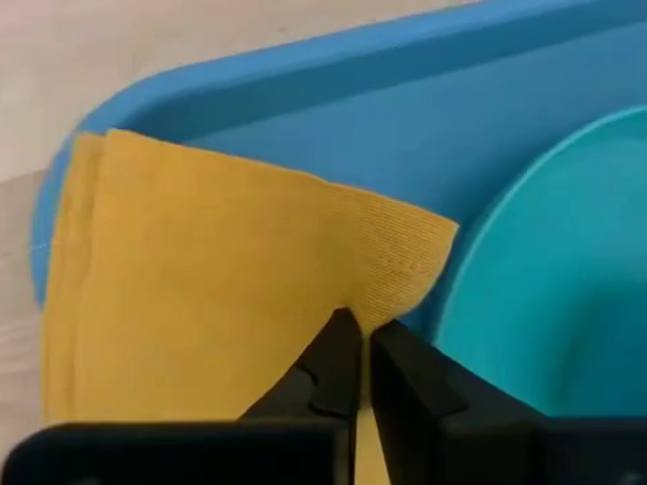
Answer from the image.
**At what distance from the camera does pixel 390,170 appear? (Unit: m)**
Around 0.187 m.

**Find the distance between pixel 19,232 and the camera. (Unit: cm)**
Around 15.1 cm.

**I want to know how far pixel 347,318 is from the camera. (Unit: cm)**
Around 9.9 cm.

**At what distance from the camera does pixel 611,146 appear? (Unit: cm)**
Around 20.7 cm.

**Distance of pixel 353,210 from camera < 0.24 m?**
Yes.

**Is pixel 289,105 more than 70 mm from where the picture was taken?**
Yes.

